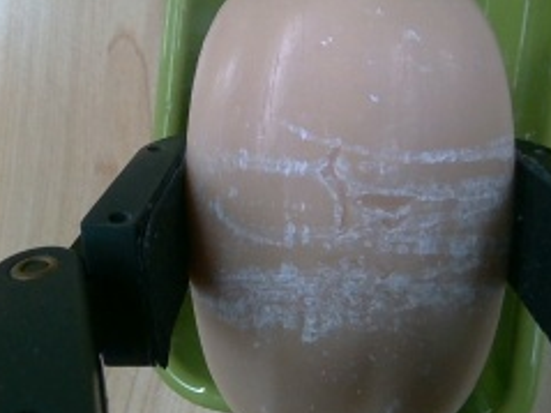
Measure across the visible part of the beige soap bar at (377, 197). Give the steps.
Actual size ~ 4.7 cm
Opposite edges: (190, 197), (508, 197)
Apparent size = 508 - 190 = 318 px
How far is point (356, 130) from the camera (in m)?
0.07
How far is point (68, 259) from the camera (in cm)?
6.4
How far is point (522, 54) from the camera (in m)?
0.11
